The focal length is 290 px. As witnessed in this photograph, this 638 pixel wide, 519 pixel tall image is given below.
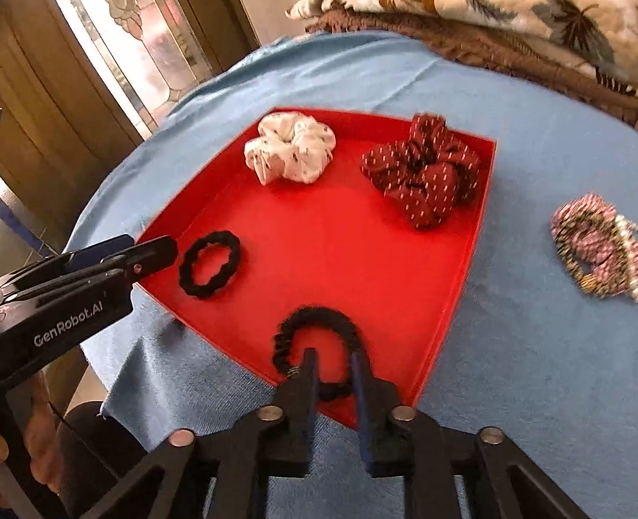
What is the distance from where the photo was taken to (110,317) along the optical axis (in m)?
0.09

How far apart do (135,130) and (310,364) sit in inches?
39.37

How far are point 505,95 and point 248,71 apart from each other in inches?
19.30

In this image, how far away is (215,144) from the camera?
363mm

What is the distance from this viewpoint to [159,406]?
0.17m

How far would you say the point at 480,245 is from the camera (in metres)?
0.18

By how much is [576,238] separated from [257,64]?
24.59 inches

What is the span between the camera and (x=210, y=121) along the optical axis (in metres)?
0.43

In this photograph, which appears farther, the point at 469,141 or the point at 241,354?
the point at 469,141

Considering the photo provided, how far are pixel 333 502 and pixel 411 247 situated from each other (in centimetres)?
16.7

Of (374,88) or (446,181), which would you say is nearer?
(446,181)

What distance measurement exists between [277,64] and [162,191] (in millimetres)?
379

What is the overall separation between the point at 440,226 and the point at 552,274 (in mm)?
92

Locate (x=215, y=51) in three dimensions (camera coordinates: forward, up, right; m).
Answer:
(0.827, 0.783, -0.394)

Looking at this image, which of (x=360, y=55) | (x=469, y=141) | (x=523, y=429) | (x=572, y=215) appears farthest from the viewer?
(x=360, y=55)

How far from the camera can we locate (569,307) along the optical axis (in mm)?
137

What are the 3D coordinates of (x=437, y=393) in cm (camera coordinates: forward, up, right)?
(13.6, -7.2, 6.4)

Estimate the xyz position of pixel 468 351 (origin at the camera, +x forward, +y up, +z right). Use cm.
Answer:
(14.5, -5.2, 8.6)

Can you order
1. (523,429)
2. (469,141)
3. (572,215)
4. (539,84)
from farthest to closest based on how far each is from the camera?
(539,84)
(469,141)
(572,215)
(523,429)

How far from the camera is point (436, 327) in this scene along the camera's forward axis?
15.6 cm

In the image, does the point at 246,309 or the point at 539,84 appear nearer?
the point at 246,309

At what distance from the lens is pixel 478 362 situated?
0.14 metres

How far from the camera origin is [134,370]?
186 millimetres
